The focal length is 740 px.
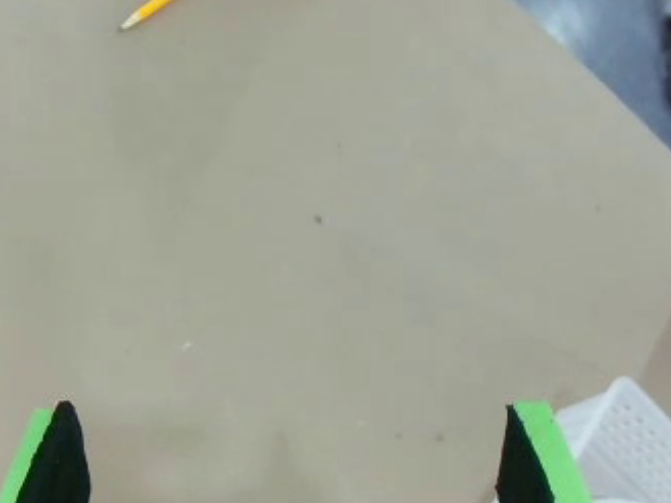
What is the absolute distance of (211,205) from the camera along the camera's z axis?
443 mm

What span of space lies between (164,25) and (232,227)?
147 mm

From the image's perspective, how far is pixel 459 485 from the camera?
1.427 ft

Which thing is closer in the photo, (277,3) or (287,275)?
(287,275)

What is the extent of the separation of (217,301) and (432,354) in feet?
0.445

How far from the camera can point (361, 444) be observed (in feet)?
1.399

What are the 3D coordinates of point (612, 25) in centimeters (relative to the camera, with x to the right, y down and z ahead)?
(72.8, -58.0, 178.0)

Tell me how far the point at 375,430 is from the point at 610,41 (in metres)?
1.625

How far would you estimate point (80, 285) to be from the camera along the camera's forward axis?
0.409 m

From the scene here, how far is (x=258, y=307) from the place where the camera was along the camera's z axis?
1.421 feet

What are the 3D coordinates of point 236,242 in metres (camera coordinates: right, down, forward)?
(-0.059, -0.005, 0.440)

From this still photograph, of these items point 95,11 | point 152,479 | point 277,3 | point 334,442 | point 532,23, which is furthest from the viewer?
point 532,23

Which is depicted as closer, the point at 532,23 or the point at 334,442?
the point at 334,442

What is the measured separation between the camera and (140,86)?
1.482 ft

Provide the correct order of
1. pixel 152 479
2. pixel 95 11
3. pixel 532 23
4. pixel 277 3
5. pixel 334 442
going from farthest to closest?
pixel 532 23, pixel 277 3, pixel 95 11, pixel 334 442, pixel 152 479

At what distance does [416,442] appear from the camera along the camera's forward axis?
1.430 feet

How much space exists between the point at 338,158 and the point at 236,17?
0.121 metres

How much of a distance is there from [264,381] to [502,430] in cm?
15.3

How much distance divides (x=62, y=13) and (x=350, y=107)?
204 mm

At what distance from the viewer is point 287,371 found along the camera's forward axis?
42.8 centimetres

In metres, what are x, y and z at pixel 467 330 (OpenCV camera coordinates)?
(0.084, 0.050, 0.464)

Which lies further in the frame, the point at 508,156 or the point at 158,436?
the point at 508,156

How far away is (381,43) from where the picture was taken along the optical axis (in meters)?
0.507
